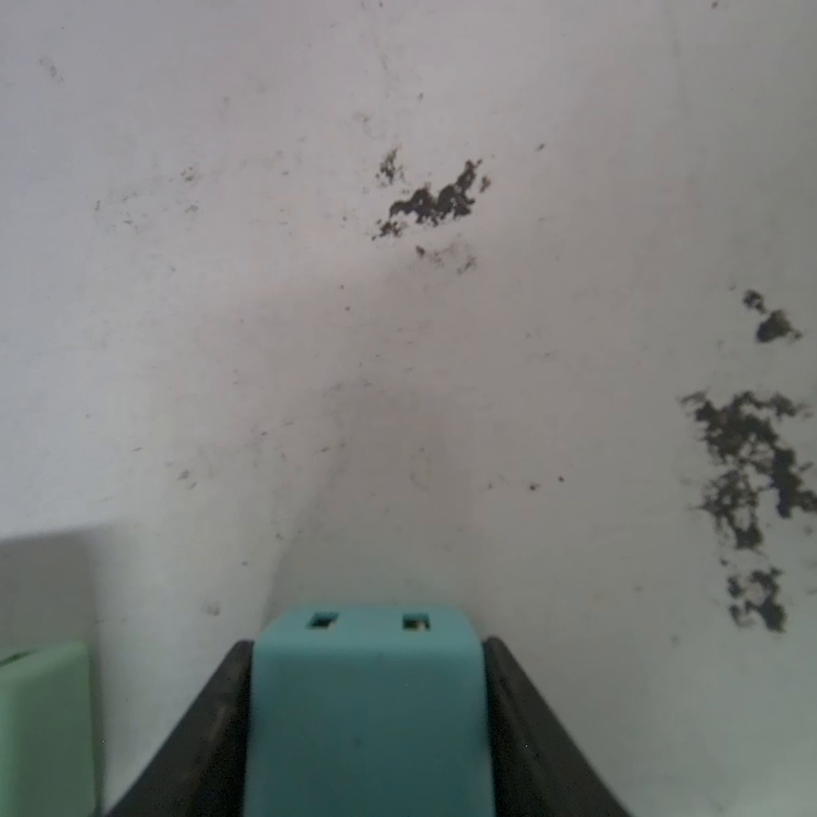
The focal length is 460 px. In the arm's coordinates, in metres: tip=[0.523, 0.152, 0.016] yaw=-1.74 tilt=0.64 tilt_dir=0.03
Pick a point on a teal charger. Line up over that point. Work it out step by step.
Teal charger: at (366, 739)
Spot straight below the gripper: (362, 663)
Gap right in the picture ≈ 0.003 m
Gap up in the picture ≈ -0.005 m
Picture right, in the arm's axes = (cos(yaw), sin(yaw)) = (cos(-1.74), sin(-1.74)) = (-0.168, -0.986)
Picture up, in the arm's axes = (-sin(yaw), cos(yaw)) = (0.986, -0.168)
Move = gap right × picture right + gap up × picture up = 0.003 × (-0.168, -0.986) + (-0.005) × (0.986, -0.168) = (-0.005, -0.002) m
New position = tip + move = (0.523, 0.152) + (-0.005, -0.002) = (0.518, 0.150) m
Length of the move = √((-0.005)² + (-0.002)²) = 0.005 m
Lined up before the move (within 0.02 m)? 0.005 < 0.02, so yes
